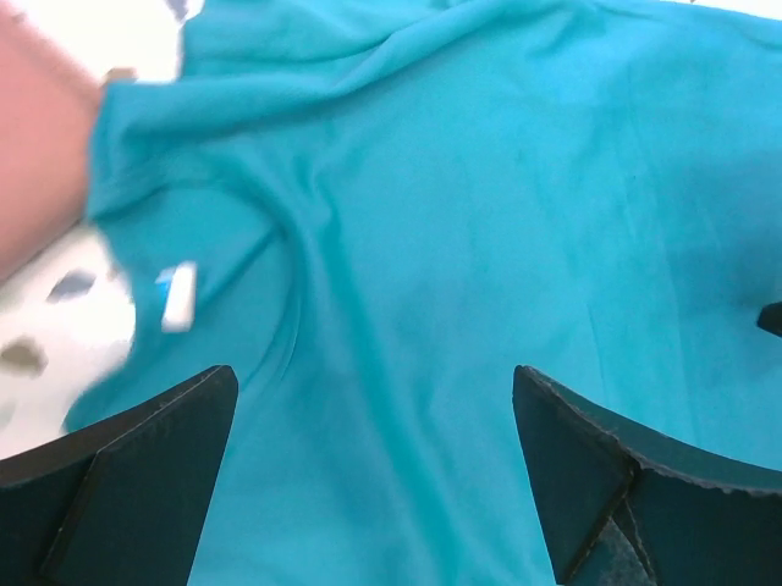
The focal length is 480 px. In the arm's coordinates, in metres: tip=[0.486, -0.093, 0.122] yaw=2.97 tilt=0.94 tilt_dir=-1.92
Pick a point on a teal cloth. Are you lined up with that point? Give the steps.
Teal cloth: pixel (422, 195)
Spot straight below the gripper: (333, 358)
Error right in the image ≈ 0.050 m
Error up in the image ≈ 0.091 m
Image right, in the arm's axes = (cos(yaw), sin(yaw)) = (cos(2.97), sin(2.97)) = (-0.985, 0.171)
Image up, in the arm's axes = (-sin(yaw), cos(yaw)) = (-0.171, -0.985)
Move = error right × image right + error up × image up = 0.050 × (-0.985, 0.171) + 0.091 × (-0.171, -0.985) = (-0.065, -0.081) m
Goal = tip + move = (0.486, -0.093) + (-0.065, -0.081) = (0.421, -0.174) m
Length of the move = √((-0.065)² + (-0.081)²) = 0.104 m
Lined up (within 0.02 m)? 0.104 ≥ 0.02, so no
